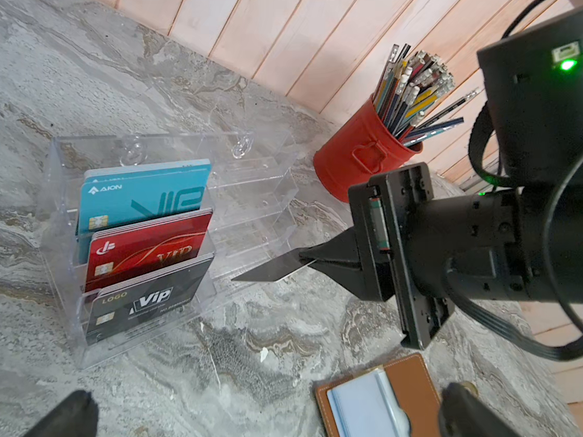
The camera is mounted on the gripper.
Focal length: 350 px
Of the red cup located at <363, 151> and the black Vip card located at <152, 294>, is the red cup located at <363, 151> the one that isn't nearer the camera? yes
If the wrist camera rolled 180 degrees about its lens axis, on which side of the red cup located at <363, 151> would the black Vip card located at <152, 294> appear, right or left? right
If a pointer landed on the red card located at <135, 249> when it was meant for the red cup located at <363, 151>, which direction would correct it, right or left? right
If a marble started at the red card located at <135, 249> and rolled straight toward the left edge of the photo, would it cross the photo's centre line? no
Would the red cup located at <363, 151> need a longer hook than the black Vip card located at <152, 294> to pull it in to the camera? yes
